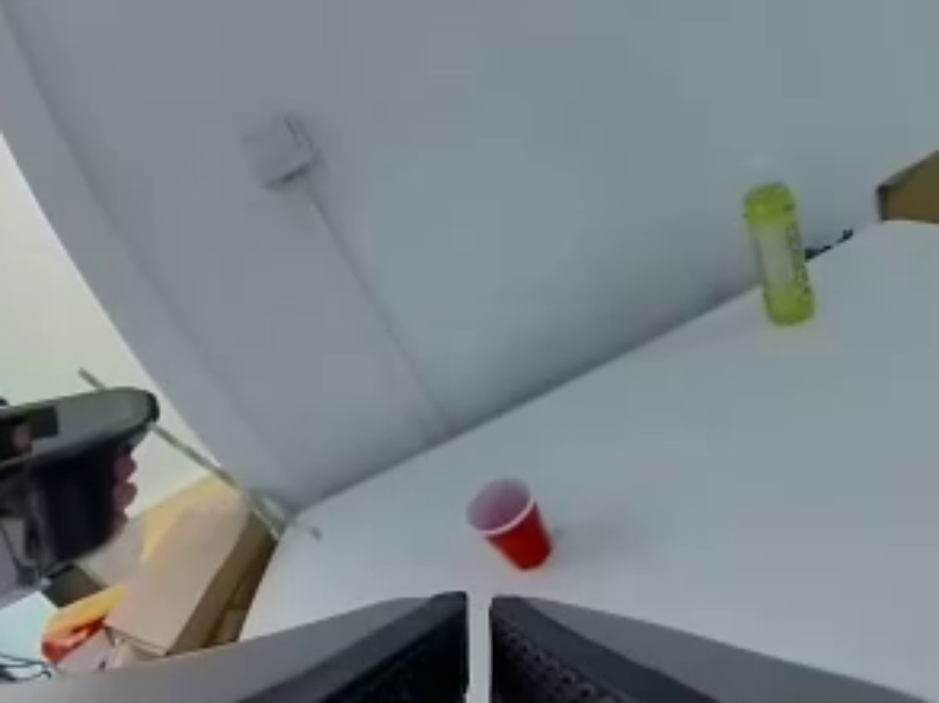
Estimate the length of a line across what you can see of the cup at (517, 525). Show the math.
Physical size ≈ 9.3 cm
Endpoints: (481, 489), (549, 557)
Size in pixels = √((549 - 481)² + (557 - 489)²) = 96 px
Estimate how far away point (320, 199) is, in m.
0.669
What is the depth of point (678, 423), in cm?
53.0
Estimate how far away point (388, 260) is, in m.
0.719
